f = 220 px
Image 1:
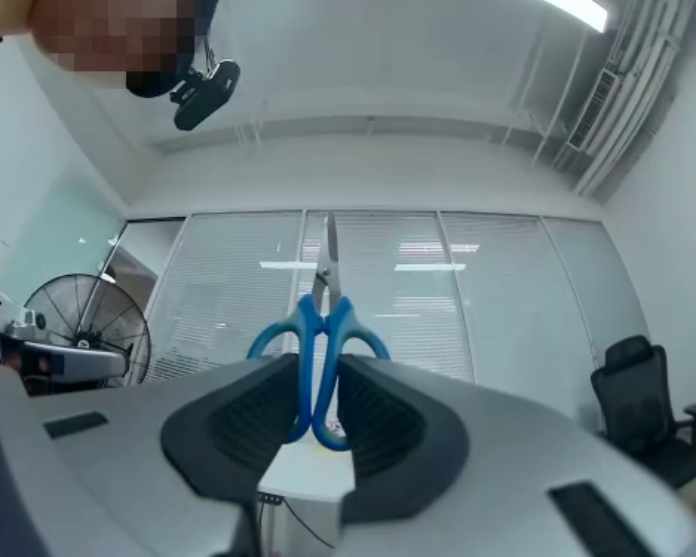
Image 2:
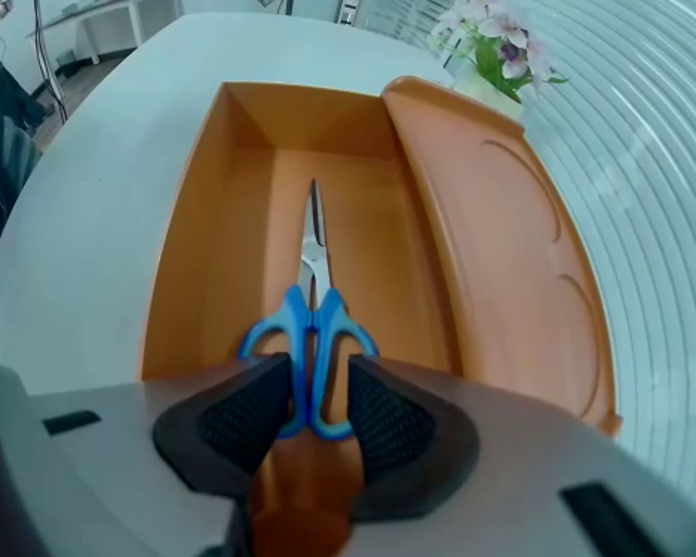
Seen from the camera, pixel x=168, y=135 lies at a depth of 0.4 feet.
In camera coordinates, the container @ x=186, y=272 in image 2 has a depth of 0.3 feet.
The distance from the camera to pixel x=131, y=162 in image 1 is 5.8 feet.
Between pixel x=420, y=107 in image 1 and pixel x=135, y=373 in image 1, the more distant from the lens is pixel x=420, y=107 in image 1.
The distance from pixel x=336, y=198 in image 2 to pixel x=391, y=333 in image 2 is 0.3 feet.
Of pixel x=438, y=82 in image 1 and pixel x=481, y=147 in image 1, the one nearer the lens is pixel x=438, y=82 in image 1.
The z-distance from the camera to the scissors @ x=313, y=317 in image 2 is 0.4 feet.
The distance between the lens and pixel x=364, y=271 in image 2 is 0.5 feet.
